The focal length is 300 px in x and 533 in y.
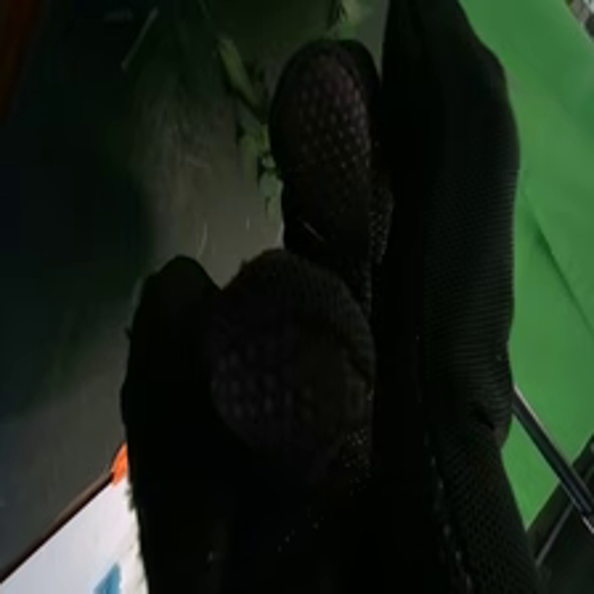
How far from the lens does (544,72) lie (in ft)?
3.437

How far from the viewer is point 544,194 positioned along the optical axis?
1.095 metres

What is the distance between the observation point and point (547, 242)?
3.671 feet

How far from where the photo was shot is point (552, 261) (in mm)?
1121

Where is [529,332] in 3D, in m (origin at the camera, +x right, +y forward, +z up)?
(0.887, 1.150, -0.083)

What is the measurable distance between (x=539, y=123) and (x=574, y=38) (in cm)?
16.6

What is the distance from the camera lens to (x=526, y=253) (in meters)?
1.149

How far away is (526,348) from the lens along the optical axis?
3.788ft

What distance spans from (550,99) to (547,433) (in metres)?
0.983

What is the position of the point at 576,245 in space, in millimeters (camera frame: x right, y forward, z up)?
(1007, 1081, 102)

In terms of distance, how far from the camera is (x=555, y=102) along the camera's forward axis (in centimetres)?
106.0

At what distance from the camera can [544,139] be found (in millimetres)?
1074

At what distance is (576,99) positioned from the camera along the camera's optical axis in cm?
104.0

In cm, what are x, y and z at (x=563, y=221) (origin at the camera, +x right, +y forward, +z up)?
(96.5, 108.7, 15.1)
